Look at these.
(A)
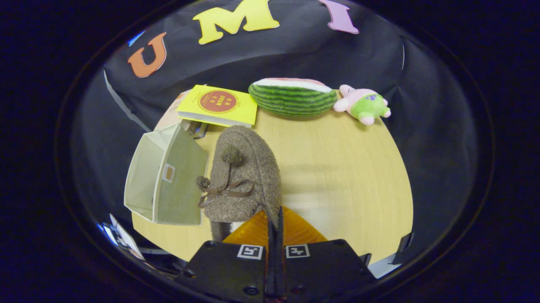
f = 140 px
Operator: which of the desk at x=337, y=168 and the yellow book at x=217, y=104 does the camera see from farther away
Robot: The yellow book
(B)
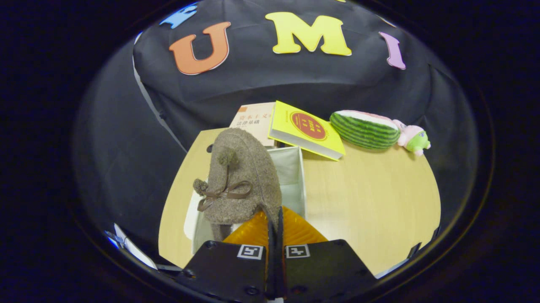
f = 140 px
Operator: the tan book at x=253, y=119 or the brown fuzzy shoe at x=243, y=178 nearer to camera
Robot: The brown fuzzy shoe
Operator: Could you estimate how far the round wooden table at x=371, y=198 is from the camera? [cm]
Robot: 33.0 cm
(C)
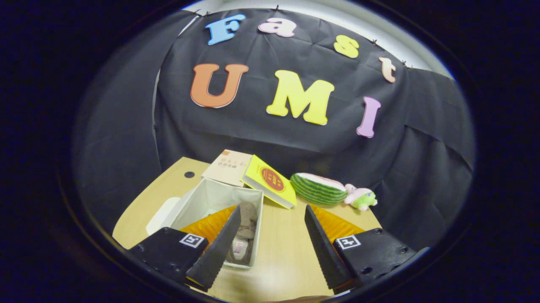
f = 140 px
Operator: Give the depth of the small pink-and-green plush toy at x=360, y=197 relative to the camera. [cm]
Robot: 59.9 cm
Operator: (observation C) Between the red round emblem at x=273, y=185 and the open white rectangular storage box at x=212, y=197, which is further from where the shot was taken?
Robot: The red round emblem
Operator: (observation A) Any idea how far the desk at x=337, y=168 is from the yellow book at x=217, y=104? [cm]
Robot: 44.5 cm
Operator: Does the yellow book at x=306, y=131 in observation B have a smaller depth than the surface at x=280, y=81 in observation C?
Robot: Yes
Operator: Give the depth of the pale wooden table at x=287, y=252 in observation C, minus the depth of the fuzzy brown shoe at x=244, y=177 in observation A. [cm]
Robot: 20.7 cm
